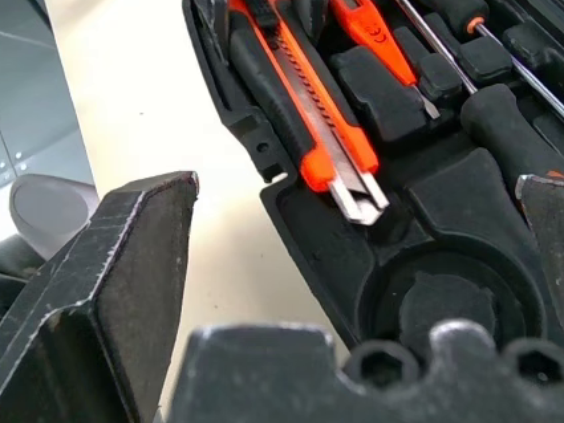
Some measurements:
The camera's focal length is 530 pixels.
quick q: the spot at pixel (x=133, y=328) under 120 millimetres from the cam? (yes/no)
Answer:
Yes.
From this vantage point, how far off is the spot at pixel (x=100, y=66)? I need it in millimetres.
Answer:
Approximately 288 millimetres.
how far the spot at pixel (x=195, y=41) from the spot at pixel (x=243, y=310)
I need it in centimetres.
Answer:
Approximately 12.1 centimetres.
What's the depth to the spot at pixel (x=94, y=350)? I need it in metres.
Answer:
Approximately 0.063 metres.
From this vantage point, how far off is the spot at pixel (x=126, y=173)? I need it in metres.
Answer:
Approximately 0.251 metres.
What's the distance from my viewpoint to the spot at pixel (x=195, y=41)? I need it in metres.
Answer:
Approximately 0.237 metres.
